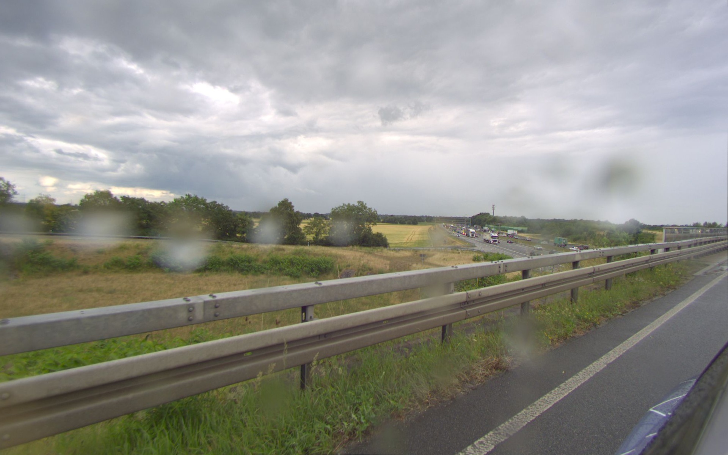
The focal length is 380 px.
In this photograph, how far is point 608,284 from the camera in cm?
839

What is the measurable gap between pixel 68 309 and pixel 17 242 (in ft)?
129

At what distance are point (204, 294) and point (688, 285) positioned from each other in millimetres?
58466

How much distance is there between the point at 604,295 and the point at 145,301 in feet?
188

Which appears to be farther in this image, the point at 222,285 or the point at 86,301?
the point at 222,285

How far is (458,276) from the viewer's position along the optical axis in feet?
196

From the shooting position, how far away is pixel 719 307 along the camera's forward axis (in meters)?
6.55

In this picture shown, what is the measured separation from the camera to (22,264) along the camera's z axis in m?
67.1

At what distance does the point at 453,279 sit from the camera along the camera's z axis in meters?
53.9

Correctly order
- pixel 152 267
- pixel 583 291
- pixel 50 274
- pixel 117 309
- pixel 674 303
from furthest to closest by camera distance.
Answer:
pixel 152 267 > pixel 50 274 > pixel 117 309 > pixel 583 291 > pixel 674 303

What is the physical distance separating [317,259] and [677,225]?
66418 mm

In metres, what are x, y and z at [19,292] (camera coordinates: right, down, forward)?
(-48.81, 9.52, 54.13)

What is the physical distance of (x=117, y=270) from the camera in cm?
7410

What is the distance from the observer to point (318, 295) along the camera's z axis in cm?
5978

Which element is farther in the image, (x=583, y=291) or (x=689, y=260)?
(x=689, y=260)

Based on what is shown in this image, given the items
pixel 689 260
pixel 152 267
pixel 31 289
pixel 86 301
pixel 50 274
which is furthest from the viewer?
pixel 152 267

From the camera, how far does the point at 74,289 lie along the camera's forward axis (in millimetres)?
58079

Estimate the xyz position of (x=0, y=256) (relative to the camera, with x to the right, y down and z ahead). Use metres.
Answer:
(-63.84, 5.65, 67.06)

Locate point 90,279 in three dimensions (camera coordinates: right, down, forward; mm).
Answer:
(-47815, 9632, 67087)

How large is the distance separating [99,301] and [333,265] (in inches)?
1596

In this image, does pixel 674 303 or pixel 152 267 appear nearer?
pixel 674 303

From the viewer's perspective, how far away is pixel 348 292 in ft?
207

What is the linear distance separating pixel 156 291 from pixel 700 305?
2550 inches
